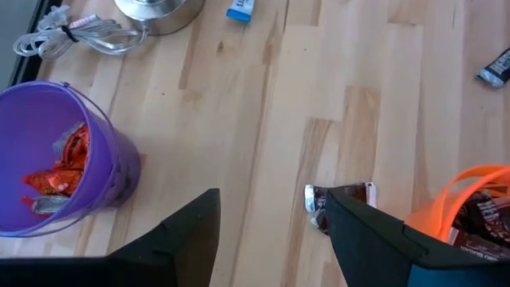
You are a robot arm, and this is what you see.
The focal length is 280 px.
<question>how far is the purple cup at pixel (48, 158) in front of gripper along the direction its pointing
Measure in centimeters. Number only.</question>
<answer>21.5</answer>
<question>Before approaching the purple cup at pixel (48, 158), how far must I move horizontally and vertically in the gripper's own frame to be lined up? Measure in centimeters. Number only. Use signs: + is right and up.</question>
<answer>-25.8, -6.5</answer>
